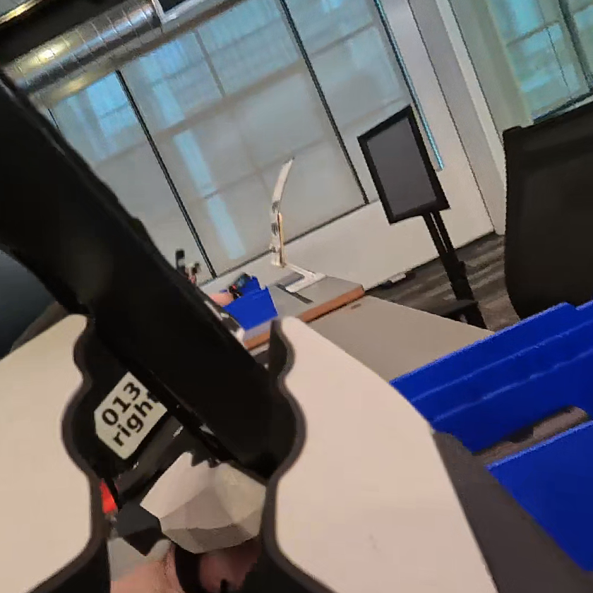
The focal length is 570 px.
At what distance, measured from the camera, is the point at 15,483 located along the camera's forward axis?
0.072 meters

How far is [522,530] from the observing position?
0.080 metres

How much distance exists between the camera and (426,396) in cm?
56.3

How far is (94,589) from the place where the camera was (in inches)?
2.57

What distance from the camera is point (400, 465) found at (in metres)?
0.088
